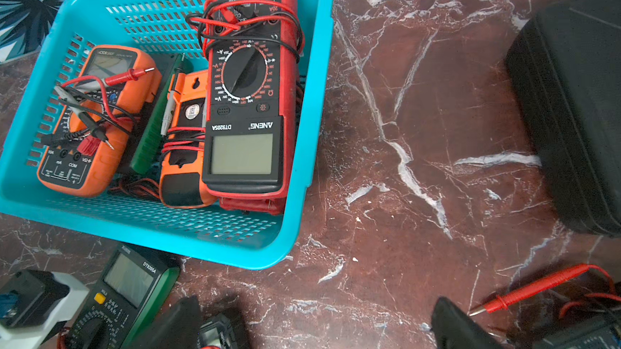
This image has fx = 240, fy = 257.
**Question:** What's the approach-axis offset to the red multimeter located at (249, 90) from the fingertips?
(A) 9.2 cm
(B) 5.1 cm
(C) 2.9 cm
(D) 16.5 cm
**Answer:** D

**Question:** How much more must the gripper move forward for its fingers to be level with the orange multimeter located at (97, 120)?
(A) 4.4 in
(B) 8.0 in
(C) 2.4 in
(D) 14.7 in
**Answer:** B

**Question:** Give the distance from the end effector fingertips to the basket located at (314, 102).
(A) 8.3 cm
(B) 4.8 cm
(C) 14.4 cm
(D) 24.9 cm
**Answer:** C

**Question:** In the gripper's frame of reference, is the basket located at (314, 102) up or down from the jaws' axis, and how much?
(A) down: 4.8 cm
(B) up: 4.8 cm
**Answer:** B

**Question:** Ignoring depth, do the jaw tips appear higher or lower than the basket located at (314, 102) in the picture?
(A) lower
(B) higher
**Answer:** A

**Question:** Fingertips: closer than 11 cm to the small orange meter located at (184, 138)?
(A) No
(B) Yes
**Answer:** A

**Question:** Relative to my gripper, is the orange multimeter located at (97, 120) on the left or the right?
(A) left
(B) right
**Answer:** A

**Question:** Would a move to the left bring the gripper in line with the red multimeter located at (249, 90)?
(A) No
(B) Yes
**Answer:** B

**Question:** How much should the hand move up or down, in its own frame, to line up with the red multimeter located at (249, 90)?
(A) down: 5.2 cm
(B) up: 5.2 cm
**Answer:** B

